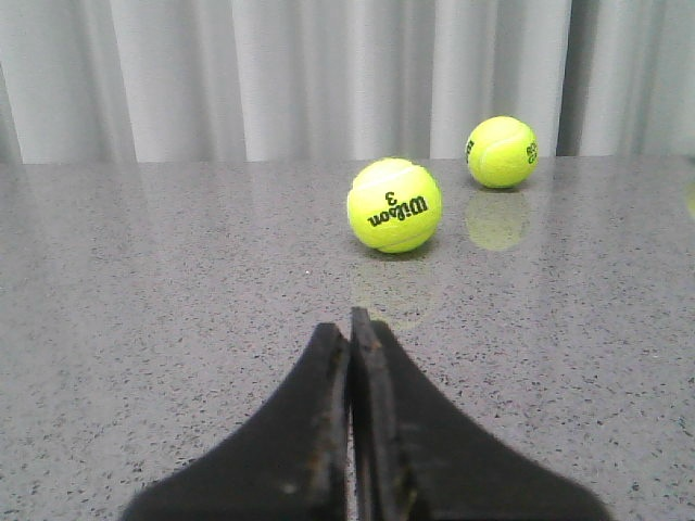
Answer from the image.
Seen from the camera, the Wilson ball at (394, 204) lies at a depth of 374 millimetres.
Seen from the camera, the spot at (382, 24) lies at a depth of 615 millimetres.
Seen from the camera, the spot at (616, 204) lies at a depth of 479 millimetres.
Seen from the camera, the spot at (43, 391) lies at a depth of 274 millimetres.
